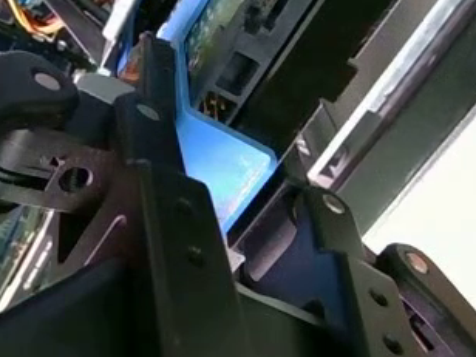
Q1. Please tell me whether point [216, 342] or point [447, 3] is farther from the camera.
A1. point [447, 3]

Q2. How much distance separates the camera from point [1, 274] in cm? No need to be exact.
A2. 37 cm

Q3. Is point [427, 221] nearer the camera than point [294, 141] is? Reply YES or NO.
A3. NO

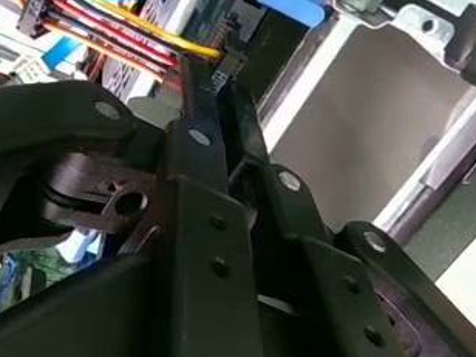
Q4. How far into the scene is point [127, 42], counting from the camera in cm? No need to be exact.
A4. 15 cm

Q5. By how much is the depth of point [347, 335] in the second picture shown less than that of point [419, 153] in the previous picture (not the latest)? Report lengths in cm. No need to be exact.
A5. 11 cm

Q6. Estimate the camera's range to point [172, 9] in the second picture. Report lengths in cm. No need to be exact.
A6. 16 cm

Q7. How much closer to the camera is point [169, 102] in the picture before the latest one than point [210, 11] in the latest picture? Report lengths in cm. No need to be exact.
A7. 4 cm

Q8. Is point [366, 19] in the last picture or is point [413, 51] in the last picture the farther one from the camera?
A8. point [413, 51] in the last picture

